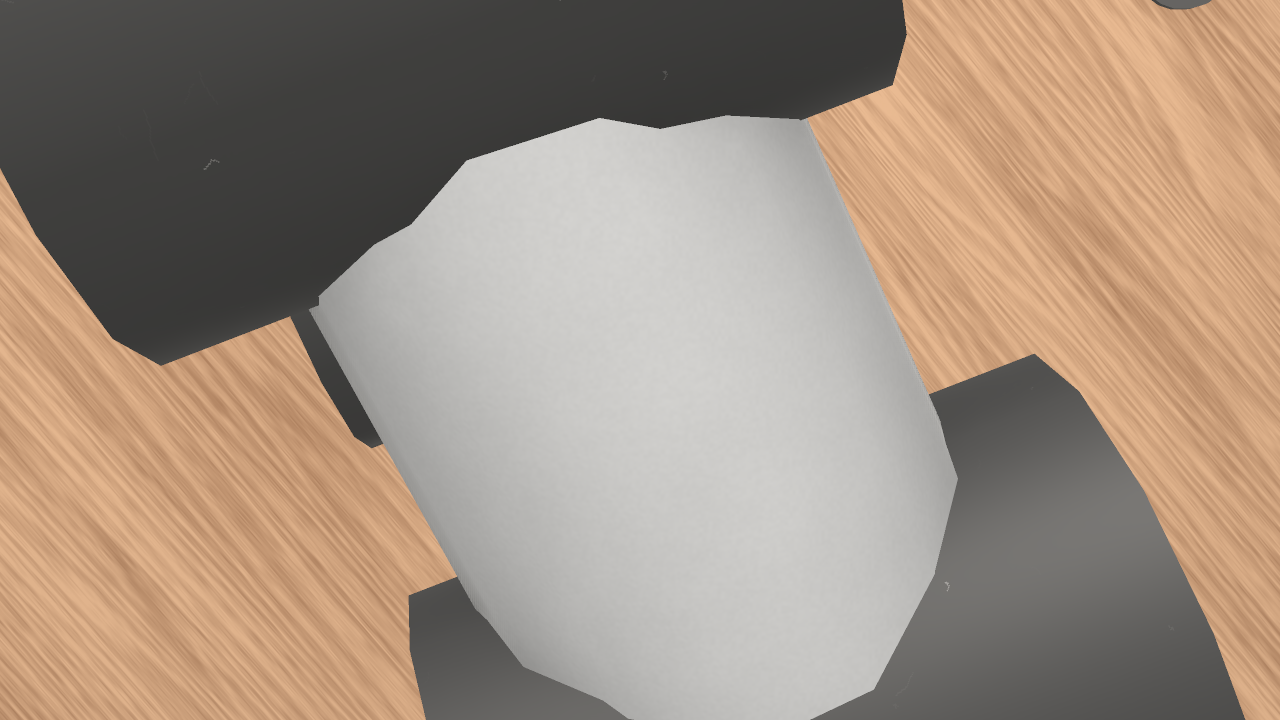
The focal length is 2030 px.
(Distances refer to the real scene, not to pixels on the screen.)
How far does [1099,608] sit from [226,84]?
0.421ft

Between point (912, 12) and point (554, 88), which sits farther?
point (912, 12)

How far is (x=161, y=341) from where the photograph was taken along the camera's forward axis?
0.246m

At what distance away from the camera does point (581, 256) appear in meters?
0.237

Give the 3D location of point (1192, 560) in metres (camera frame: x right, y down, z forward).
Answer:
(0.163, 0.059, 0.598)

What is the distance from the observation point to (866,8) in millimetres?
233

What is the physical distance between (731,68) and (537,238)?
3.0 centimetres

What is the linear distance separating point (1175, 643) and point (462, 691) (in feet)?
0.306

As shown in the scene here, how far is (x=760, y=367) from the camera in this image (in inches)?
9.77

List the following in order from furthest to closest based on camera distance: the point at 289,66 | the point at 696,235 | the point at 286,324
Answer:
the point at 286,324 > the point at 696,235 > the point at 289,66

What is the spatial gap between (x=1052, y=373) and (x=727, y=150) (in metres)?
0.074

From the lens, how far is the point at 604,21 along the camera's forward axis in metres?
0.221

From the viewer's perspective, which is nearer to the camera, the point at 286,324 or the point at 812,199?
the point at 812,199

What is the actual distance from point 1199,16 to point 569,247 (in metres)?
0.400

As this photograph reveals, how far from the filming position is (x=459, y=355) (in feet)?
0.801

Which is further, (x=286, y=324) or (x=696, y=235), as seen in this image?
(x=286, y=324)

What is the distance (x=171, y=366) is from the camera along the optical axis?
0.582 m

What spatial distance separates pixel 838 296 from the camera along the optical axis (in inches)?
10.15

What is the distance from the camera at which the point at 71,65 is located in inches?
8.35

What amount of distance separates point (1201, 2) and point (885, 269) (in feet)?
0.389

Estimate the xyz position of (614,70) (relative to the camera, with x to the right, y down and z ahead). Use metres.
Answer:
(-0.003, -0.032, 0.228)

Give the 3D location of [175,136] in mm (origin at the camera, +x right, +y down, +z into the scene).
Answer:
(-50, -24, 218)

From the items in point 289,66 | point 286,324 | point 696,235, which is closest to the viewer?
point 289,66
